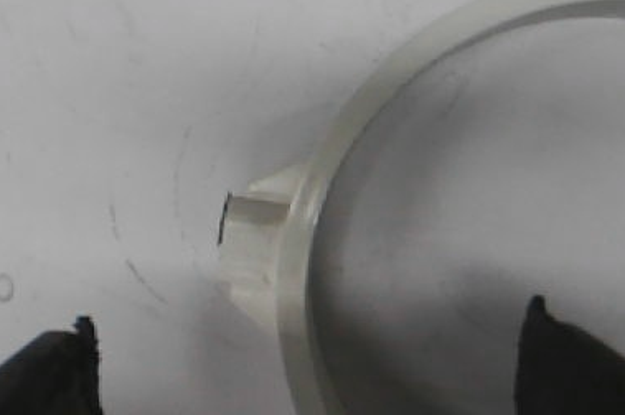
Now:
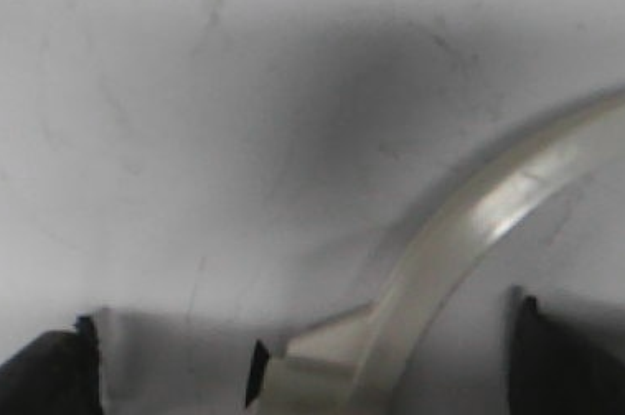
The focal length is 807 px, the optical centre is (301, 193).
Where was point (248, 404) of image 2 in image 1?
[220, 239]
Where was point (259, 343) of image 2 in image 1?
[229, 193]
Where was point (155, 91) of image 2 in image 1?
[153, 1]
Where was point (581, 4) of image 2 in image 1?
out of view
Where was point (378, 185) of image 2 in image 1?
[319, 72]
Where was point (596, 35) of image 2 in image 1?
out of view
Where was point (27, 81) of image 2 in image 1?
out of view
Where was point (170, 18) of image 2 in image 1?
out of view
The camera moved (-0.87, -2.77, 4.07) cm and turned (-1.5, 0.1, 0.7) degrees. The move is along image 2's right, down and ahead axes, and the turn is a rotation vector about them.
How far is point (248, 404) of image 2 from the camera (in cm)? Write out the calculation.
Same point in image 1: (220, 239)
Lens distortion: small
Without the rotation = (220, 239) rotated by (1.5, -0.1, -0.7) degrees = (219, 219)
Parallax in y = 219 - 404 = -185 px
Pixels from centre = 219 - 193 = 26 px
Depth = (focal length * move down - pixels from centre * move ahead) / parallax = (807 * (-2.77) - 26 * 4.07) / (-185) = (-2235.39 - 105.82) / (-185) = -2341.21 / (-185) = 12.7 cm
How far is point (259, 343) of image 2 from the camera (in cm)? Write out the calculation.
Same point in image 1: (229, 193)
Lens distortion: small
Without the rotation = (229, 193) rotated by (1.5, -0.1, -0.7) degrees = (227, 173)
Parallax in y = 173 - 343 = -170 px
Pixels from centre = 173 - 193 = -20 px
Depth = (focal length * move down - pixels from centre * move ahead) / parallax = (807 * (-2.77) - (-20) * 4.07) / (-170) = (-2235.39 - (-81.4)) / (-170) = -2153.99 / (-170) = 12.7 cm
